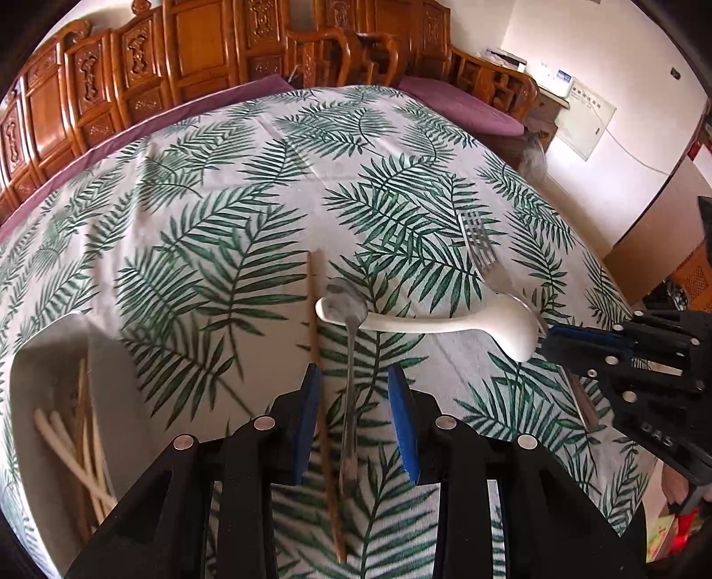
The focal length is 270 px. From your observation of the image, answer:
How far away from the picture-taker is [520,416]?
155mm

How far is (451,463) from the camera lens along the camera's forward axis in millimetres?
63

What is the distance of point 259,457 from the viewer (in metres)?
0.066

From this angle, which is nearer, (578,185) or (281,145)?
(281,145)

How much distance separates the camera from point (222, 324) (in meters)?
0.167

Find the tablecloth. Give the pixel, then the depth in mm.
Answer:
(223, 200), 225 mm

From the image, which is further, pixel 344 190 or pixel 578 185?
pixel 578 185

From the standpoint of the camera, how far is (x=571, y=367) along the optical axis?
11.7cm

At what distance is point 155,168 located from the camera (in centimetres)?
25.2

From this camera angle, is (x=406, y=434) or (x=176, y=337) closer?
(x=406, y=434)

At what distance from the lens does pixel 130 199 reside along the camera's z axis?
22.2cm

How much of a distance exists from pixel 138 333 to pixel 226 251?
9.5cm

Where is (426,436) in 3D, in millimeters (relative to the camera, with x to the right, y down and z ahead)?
(22, 42, 78)

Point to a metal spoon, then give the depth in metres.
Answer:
(352,356), 0.165 metres

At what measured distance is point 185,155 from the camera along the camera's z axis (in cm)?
26.8

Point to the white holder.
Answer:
(49,378)

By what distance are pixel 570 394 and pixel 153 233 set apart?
0.393 meters

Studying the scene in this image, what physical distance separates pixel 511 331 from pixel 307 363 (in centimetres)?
13.6

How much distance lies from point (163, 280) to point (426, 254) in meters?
0.215

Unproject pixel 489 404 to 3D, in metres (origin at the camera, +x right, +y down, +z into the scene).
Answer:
(0.089, 0.067, 0.158)
